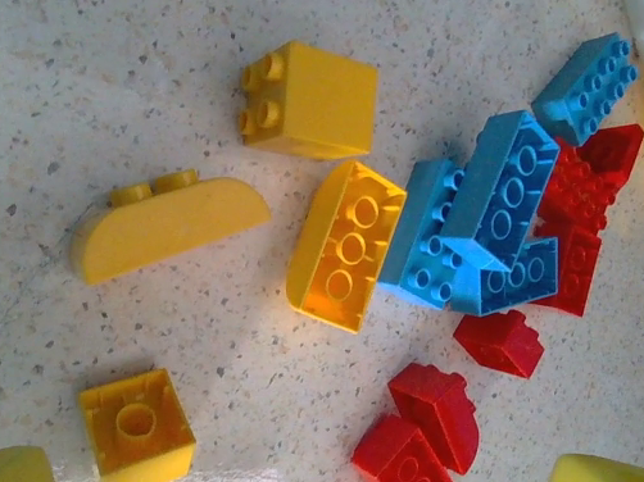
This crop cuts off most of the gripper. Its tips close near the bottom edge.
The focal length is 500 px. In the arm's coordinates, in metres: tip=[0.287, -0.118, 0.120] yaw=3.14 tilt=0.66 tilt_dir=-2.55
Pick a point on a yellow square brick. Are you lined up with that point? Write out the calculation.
Yellow square brick: pixel (137, 433)
Where the gripper would land if lowered straight down: (141, 354)
Error right in the picture ~ -0.007 m
Error up in the picture ~ -0.023 m
Picture right, in the arm's axes = (cos(yaw), sin(yaw)) = (cos(3.14), sin(3.14)) = (-1.000, 0.002)
Picture up, in the arm's axes = (-sin(yaw), cos(yaw)) = (-0.002, -1.000)
Move = error right * picture right + error up * picture up = -0.007 * (-1.000, 0.002) + (-0.023) * (-0.002, -1.000) = (0.007, 0.023) m
New position = tip + move = (0.287, -0.118) + (0.007, 0.023) = (0.294, -0.095) m
Distance to move = sqrt(0.007**2 + 0.023**2) = 0.024 m
Lined up (within 0.02 m)? 0.024 >= 0.02, so no
